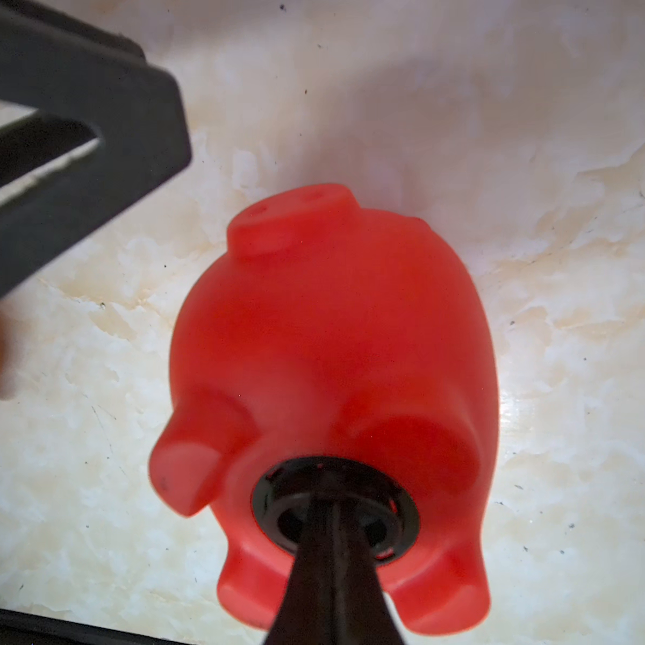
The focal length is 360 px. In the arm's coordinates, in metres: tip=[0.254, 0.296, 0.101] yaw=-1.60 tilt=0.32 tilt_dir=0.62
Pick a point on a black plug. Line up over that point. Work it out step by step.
Black plug: pixel (271, 505)
Going straight down, the gripper lands at: (371, 377)
Error right in the image ≈ -0.015 m
Error up in the image ≈ 0.006 m (as if seen from straight overhead; perspective puts the point's pixel below the landing spot)
Image right, in the arm's axes = (cos(yaw), sin(yaw)) = (cos(-1.60), sin(-1.60)) = (-0.029, -1.000)
Image up, in the arm's axes = (-sin(yaw), cos(yaw)) = (1.000, -0.029)
Move = error right * image right + error up * image up = -0.015 * (-0.029, -1.000) + 0.006 * (1.000, -0.029) = (0.006, 0.015) m
Goal = tip + move = (0.254, 0.296) + (0.006, 0.015) = (0.260, 0.311) m
Length of the move = sqrt(0.006^2 + 0.015^2) = 0.016 m
Lined up already (within 0.02 m)? 0.016 < 0.02, so yes
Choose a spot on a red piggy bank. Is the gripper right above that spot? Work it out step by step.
Red piggy bank: pixel (332, 335)
Going straight down, the gripper lands at: (371, 377)
Error right in the image ≈ 0.000 m
Error up in the image ≈ 0.047 m
Image right, in the arm's axes = (cos(yaw), sin(yaw)) = (cos(-1.60), sin(-1.60)) = (-0.029, -1.000)
Image up, in the arm's axes = (-sin(yaw), cos(yaw)) = (1.000, -0.029)
Move = error right * image right + error up * image up = 0.000 * (-0.029, -1.000) + 0.047 * (1.000, -0.029) = (0.047, -0.001) m
Goal = tip + move = (0.254, 0.296) + (0.047, -0.001) = (0.301, 0.295) m
Length of the move = sqrt(0.047^2 + (-0.001)^2) = 0.047 m
Lined up (within 0.02 m)? 0.047 >= 0.02, so no
